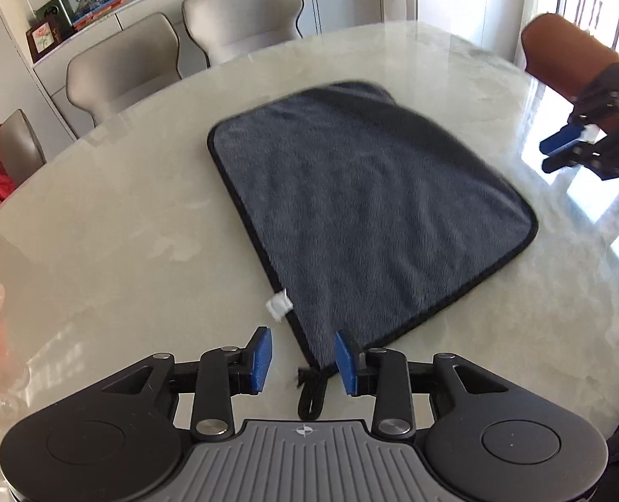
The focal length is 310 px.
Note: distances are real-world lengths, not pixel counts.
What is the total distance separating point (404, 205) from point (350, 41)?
50.0cm

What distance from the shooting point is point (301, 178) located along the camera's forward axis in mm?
331

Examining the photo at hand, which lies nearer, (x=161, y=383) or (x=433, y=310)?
(x=161, y=383)

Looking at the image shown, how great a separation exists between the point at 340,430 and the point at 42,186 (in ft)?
2.336

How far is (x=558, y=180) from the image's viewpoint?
303 mm

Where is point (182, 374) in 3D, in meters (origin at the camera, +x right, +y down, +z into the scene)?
(-0.041, 0.039, 0.088)

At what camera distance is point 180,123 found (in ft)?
1.500

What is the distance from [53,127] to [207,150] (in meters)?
1.217

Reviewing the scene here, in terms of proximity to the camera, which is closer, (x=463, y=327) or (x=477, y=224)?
(x=463, y=327)

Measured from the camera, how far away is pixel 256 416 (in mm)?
214

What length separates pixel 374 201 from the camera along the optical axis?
30.1cm

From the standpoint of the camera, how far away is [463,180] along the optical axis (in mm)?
305

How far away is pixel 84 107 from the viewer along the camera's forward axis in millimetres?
817

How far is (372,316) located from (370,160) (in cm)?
18.0

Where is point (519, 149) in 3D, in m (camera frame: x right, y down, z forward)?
(0.285, -0.140, 0.336)

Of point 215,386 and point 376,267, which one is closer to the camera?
point 215,386

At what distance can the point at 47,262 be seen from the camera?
13.28 inches

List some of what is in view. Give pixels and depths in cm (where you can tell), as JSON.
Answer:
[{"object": "pale marble-look desk", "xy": [115, 240], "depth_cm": 33.4}, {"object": "orange sleeve", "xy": [563, 61]}]
